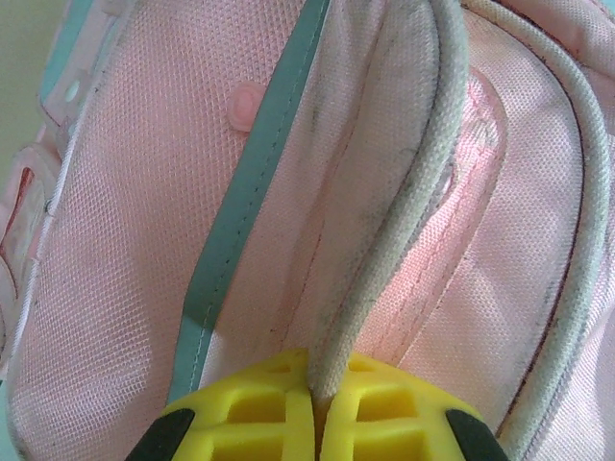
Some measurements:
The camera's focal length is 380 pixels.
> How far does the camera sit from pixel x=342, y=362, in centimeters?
7.4
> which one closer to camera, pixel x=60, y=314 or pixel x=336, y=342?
pixel x=336, y=342
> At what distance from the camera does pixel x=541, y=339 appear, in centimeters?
8.9
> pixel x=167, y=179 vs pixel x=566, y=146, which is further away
pixel x=167, y=179
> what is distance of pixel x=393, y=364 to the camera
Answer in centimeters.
9.6
